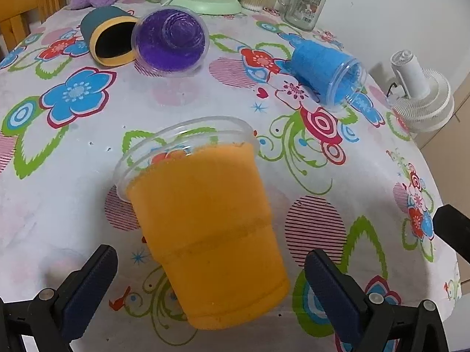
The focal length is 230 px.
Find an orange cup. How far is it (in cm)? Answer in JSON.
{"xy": [206, 230], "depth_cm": 8.2}
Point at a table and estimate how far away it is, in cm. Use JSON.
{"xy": [170, 98], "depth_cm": 19.9}
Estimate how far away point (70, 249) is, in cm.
12.1
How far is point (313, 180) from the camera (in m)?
0.176
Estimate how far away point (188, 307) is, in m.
0.086
